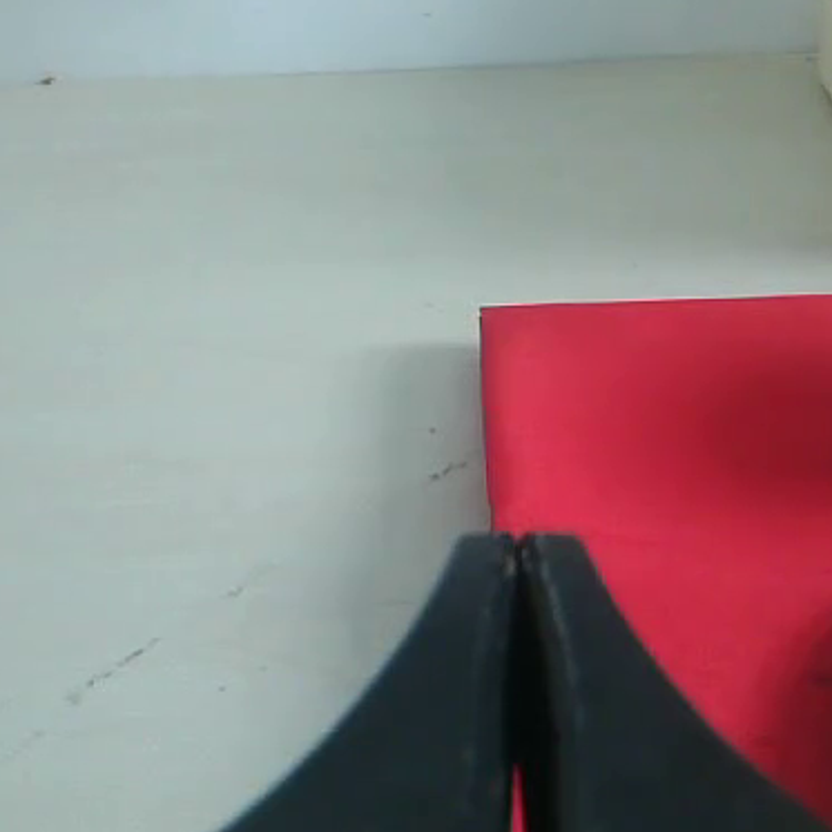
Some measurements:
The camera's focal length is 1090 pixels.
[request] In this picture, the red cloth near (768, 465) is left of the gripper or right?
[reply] Right
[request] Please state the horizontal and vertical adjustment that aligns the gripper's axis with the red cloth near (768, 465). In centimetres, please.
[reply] 8.3 cm to the right / 10.1 cm down
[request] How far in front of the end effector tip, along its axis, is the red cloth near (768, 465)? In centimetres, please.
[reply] 22.4 cm
